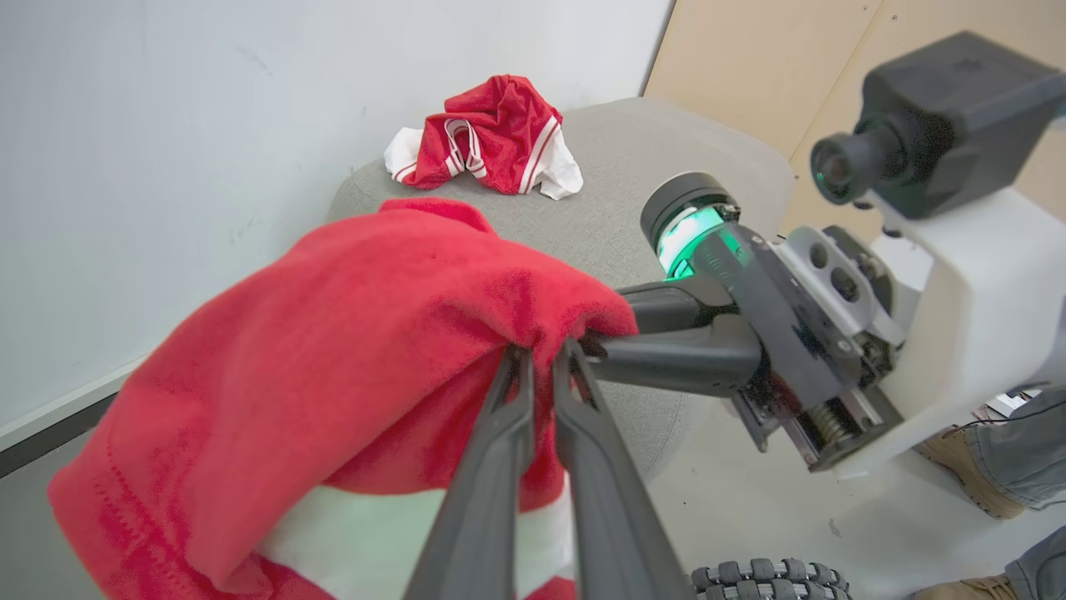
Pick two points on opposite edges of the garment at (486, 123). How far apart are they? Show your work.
Real span ≈ 13.1 cm
Endpoints: (482, 184), (490, 78)
Apparent span = sqrt((490 - 482)^2 + (184 - 78)^2) = 106 px
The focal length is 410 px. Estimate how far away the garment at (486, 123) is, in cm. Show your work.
Distance from the camera = focal length * real span / apparent span = 410 * 13.1 / 106 = 50.7 cm
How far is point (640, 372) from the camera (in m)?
0.118
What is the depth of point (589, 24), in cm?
106.0
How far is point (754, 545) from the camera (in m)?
0.626
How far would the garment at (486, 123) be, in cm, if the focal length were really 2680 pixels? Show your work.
Distance from the camera = focal length * real span / apparent span = 2680 * 13.1 / 106 = 331.2 cm
